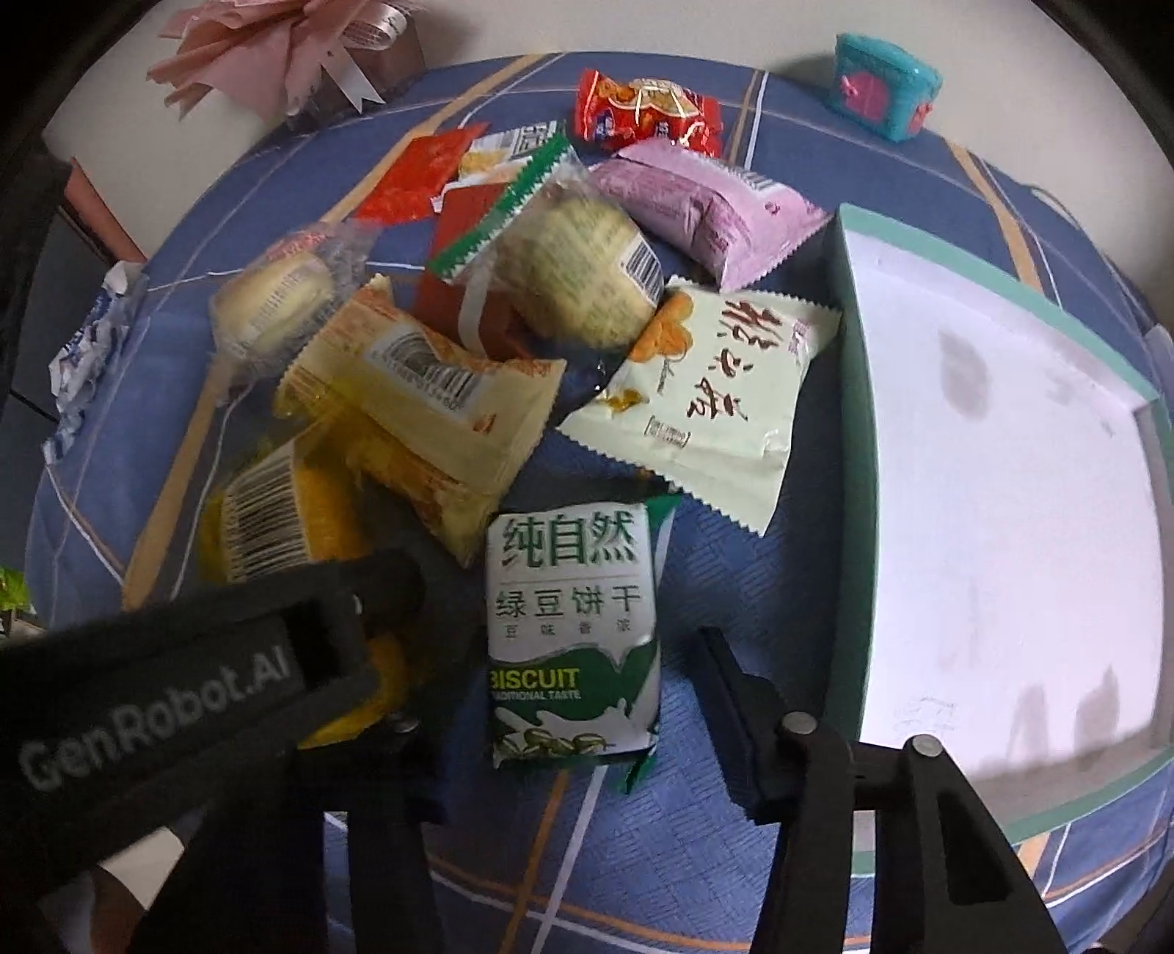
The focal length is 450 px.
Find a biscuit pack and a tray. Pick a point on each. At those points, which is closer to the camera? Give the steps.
Biscuit pack: pixel (569, 632), depth ≈ 10.0 cm
Tray: pixel (852, 441), depth ≈ 12.1 cm
Comparison: 10.0 < 12.1
Closer to the camera: biscuit pack
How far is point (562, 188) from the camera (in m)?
0.111
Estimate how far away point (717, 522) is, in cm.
13.0
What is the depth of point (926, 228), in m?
0.164
